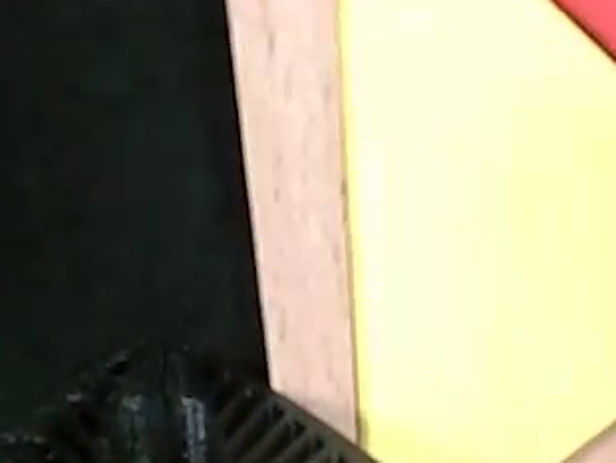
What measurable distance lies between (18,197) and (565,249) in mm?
71

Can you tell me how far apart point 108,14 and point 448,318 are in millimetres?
57

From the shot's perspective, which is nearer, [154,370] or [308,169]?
[308,169]

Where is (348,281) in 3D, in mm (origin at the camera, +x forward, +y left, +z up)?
(114, -5, -6)

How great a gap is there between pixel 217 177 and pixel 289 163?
15 mm

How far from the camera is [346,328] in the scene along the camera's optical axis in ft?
0.379

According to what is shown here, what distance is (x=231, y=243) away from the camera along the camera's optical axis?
0.398 feet

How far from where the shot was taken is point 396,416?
12.3cm

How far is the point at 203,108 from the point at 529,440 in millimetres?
64

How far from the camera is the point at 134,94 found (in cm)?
11.2

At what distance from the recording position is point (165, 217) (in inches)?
4.69

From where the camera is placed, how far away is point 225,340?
127 mm

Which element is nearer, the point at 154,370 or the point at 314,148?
the point at 314,148

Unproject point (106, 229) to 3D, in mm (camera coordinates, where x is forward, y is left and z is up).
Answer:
(119, 27, 0)

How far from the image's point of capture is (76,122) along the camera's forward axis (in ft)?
0.370

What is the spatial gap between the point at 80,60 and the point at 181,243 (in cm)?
2.7

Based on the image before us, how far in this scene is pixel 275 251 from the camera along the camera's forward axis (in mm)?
110

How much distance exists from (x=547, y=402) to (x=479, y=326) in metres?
0.016

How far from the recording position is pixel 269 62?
0.329 ft

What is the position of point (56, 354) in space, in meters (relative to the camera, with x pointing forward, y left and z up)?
(0.127, 0.036, -0.018)
